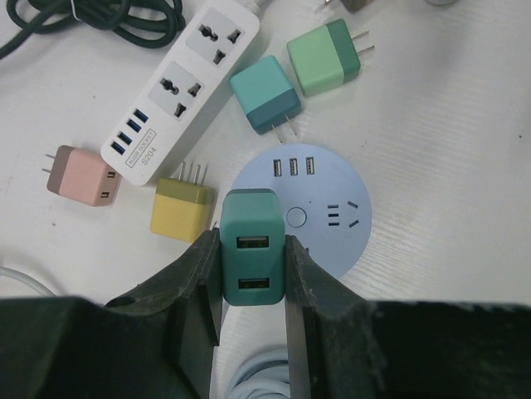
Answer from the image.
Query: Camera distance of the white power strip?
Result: 24cm
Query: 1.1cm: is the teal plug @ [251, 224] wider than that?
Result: Yes
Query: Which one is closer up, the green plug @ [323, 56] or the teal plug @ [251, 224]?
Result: The teal plug
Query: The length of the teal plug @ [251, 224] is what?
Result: 5cm
